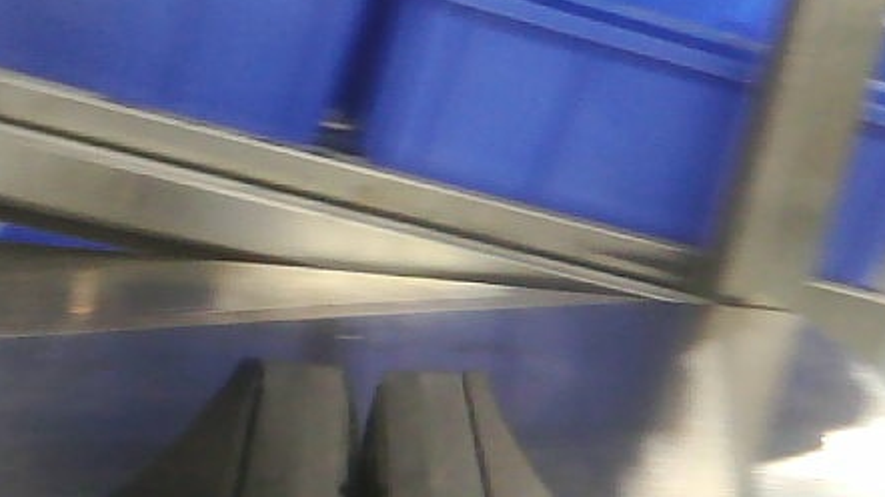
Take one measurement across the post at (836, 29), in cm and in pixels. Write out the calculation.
Actual span ≈ 6.2 cm
Opposite edges: (791, 16), (878, 41)
Span in pixels = √((878 − 791)² + (41 − 16)²) = 91 px
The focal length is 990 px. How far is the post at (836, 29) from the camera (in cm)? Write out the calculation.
Depth = focal length × actual span / span in pixels = 990 × 6.2 / 91 = 67.5 cm
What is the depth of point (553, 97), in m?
0.75
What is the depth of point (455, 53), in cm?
72.8
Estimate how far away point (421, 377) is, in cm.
11.1
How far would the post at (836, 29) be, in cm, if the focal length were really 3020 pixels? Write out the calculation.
Depth = focal length × actual span / span in pixels = 3020 × 6.2 / 91 = 205.8 cm
